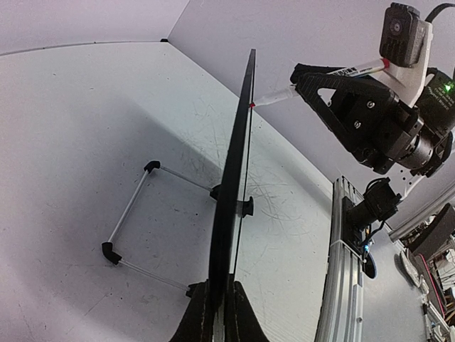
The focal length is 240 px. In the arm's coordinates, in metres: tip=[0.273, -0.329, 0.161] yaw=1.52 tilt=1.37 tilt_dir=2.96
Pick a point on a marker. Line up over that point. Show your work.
Marker: pixel (377, 65)
Spot straight below the gripper: (132, 335)
Error right in the picture ≈ 0.083 m
Error up in the picture ≈ 0.144 m
Picture right, in the arm's axes = (cos(yaw), sin(yaw)) = (cos(1.52), sin(1.52)) = (0.051, 0.999)
Picture up, in the arm's axes = (-sin(yaw), cos(yaw)) = (-0.999, 0.051)
Move = error right * picture right + error up * picture up = 0.083 * (0.051, 0.999) + 0.144 * (-0.999, 0.051) = (-0.140, 0.090) m
New position = tip + move = (0.273, -0.329) + (-0.140, 0.090) = (0.133, -0.239) m
Length of the move = sqrt((-0.140)^2 + 0.090^2) = 0.166 m
Lined up before moving (within 0.02 m)? 0.166 >= 0.02, so no
